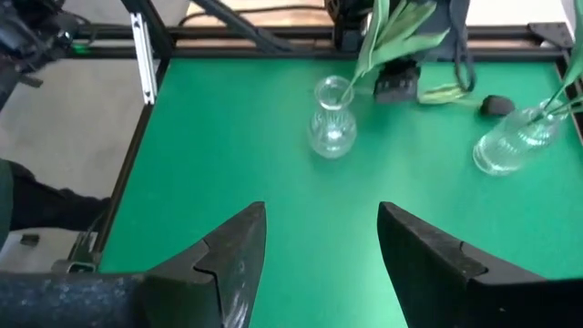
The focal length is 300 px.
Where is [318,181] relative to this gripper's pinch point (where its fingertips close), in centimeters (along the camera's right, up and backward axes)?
(2.5, -0.7, -35.0)

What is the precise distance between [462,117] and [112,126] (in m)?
1.674

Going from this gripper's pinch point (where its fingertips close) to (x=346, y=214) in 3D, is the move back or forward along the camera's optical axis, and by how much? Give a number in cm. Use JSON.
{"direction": "forward", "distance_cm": 32.4}

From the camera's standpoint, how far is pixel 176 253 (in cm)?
42.8

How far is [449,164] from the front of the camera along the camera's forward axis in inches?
17.85

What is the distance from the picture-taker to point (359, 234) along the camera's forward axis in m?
0.419

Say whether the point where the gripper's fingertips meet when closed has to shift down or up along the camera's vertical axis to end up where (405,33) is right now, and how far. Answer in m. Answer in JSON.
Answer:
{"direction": "up", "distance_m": 0.158}

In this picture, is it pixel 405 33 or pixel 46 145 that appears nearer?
pixel 405 33

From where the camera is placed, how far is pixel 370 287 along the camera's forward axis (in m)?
0.389

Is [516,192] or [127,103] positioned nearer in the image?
[516,192]

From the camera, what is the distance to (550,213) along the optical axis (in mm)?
410

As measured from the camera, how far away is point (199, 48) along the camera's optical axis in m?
0.583

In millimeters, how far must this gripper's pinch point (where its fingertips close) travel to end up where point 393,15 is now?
303

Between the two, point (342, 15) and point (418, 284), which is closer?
point (418, 284)

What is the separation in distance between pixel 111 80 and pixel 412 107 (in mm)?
1815

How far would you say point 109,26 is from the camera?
0.628 metres

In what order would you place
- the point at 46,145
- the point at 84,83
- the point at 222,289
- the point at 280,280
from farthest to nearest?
1. the point at 84,83
2. the point at 46,145
3. the point at 280,280
4. the point at 222,289

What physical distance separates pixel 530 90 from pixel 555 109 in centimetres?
20.7

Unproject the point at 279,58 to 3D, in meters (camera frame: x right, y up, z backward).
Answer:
(-0.031, 0.205, -0.569)

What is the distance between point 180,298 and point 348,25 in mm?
529

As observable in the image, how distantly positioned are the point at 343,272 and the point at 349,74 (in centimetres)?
34.6

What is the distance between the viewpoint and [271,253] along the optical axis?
41.8cm

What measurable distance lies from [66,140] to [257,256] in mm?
1919

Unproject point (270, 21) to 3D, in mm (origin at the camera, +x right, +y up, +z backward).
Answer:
(-52, 294, -601)

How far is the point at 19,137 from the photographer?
62.92 inches

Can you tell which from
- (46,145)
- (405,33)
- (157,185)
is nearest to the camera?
(405,33)

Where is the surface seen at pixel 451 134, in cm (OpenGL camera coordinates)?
(25.2, 5.0, -47.5)
